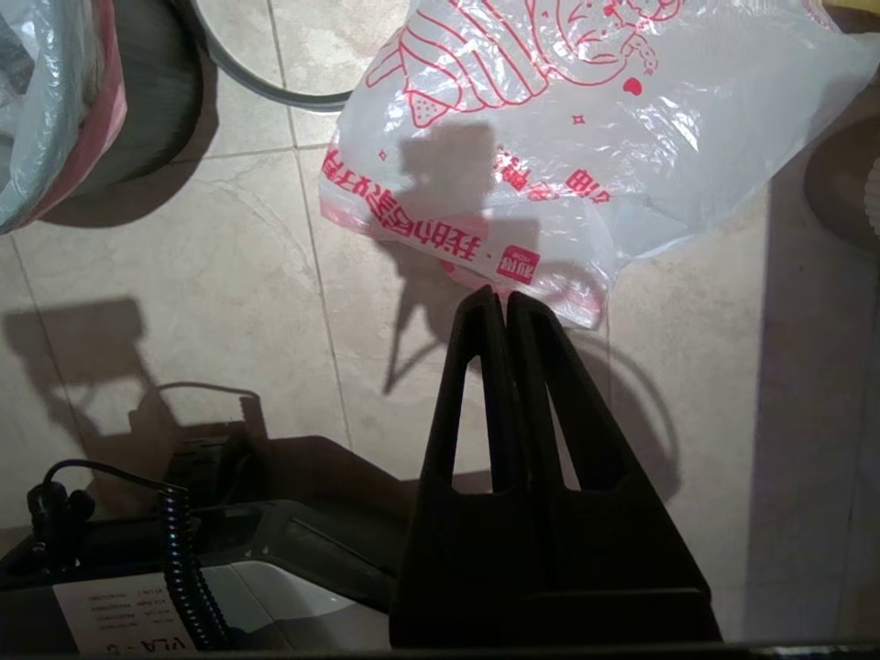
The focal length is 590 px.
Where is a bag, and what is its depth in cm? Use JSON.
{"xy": [566, 126], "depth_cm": 48.0}
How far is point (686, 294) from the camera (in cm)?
65.3
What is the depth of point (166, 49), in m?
0.489
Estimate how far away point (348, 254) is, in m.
0.623
